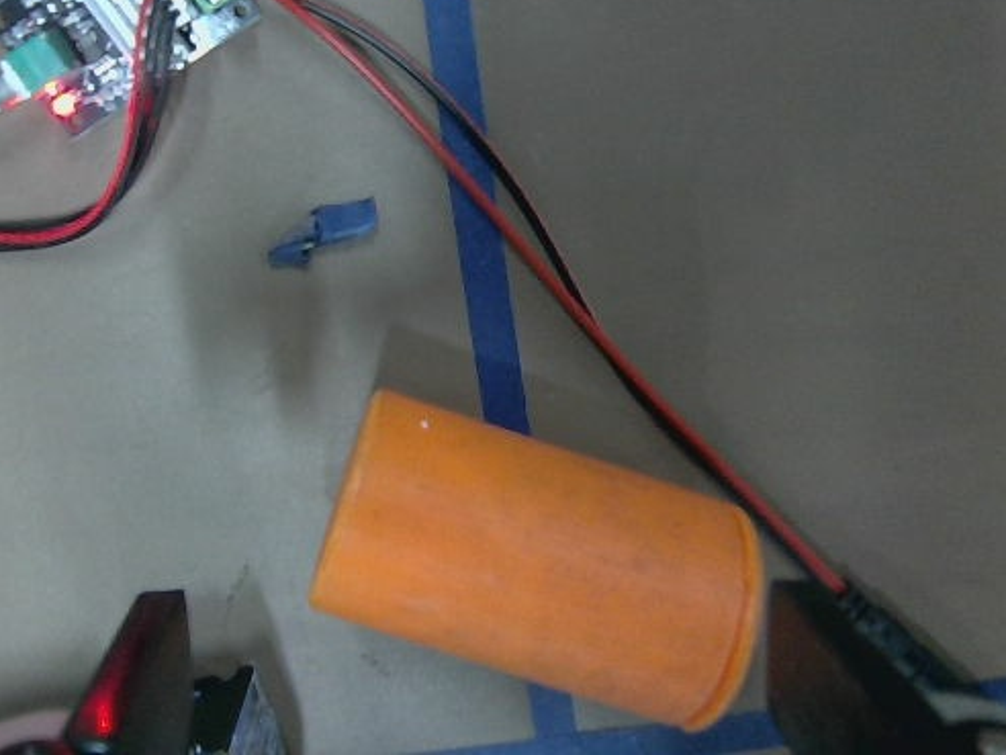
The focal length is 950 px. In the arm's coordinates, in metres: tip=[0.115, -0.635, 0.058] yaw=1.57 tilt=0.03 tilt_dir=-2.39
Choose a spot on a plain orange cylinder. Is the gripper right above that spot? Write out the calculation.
Plain orange cylinder: pixel (534, 559)
Spot straight below the gripper: (465, 563)
Offset right in the image ≈ 0.013 m
Offset up in the image ≈ 0.000 m
Image right, in the arm's axes = (cos(yaw), sin(yaw)) = (cos(1.57), sin(1.57)) = (0.001, 1.000)
Image up, in the arm's axes = (-sin(yaw), cos(yaw)) = (-1.000, 0.001)
Move = offset right × image right + offset up × image up = 0.013 × (0.001, 1.000) + 0.000 × (-1.000, 0.001) = (0.000, 0.013) m
New position = tip + move = (0.115, -0.635) + (0.000, 0.013) = (0.115, -0.622) m
Distance to move = √(0.000² + 0.013²) = 0.013 m
Lined up (within 0.02 m)? 0.013 < 0.02, so yes
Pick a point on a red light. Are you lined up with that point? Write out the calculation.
Red light: pixel (66, 101)
Spot straight below the gripper: (465, 563)
Offset right in the image ≈ -0.084 m
Offset up in the image ≈ 0.091 m
Image right, in the arm's axes = (cos(yaw), sin(yaw)) = (cos(1.57), sin(1.57)) = (0.001, 1.000)
Image up, in the arm's axes = (-sin(yaw), cos(yaw)) = (-1.000, 0.001)
Move = offset right × image right + offset up × image up = -0.084 × (0.001, 1.000) + 0.091 × (-1.000, 0.001) = (-0.091, -0.084) m
New position = tip + move = (0.115, -0.635) + (-0.091, -0.084) = (0.024, -0.719) m
Distance to move = √((-0.091)² + (-0.084)²) = 0.124 m
Lined up (within 0.02 m)? 0.124 ≥ 0.02, so no
